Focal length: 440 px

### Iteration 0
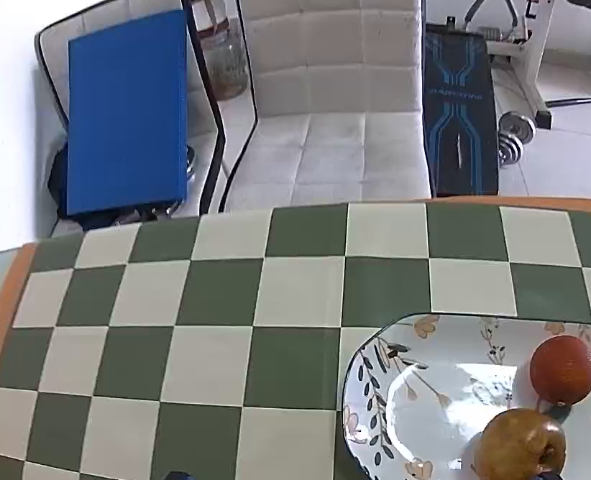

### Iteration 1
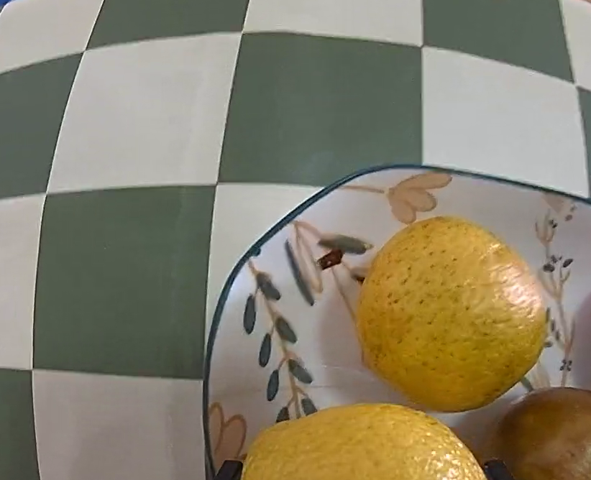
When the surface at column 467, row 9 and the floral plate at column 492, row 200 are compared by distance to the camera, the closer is the floral plate at column 492, row 200.
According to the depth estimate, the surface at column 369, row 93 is 174 millimeters from the camera.
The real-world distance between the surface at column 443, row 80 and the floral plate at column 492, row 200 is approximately 67 millimeters.
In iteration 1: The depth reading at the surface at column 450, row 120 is 172 millimeters.
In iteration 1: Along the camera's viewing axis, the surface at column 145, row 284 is 160 millimeters out.
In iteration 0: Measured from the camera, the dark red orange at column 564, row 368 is 260 millimeters away.
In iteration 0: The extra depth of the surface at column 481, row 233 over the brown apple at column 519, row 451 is 178 millimeters.
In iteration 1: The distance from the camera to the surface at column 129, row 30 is 186 millimeters.
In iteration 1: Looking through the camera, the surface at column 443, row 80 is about 176 millimeters away.
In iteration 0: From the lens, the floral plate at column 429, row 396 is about 312 millimeters away.
